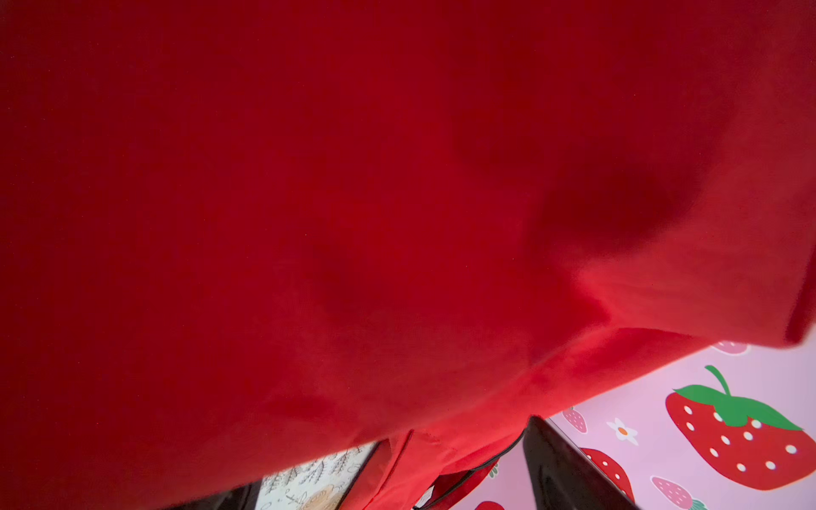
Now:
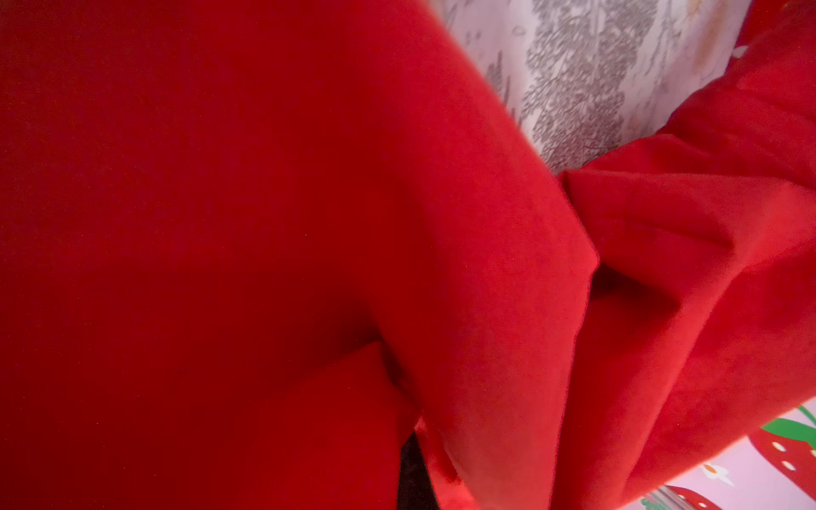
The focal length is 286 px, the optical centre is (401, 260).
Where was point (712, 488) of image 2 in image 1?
[619, 449]
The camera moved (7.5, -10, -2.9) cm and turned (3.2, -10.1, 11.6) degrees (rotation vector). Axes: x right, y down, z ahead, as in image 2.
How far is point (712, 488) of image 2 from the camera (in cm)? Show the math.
Match in image 1: (619, 449)
Lens distortion: small, but non-square pixels can throw off triangulation
Depth by eye: about 57.8 cm
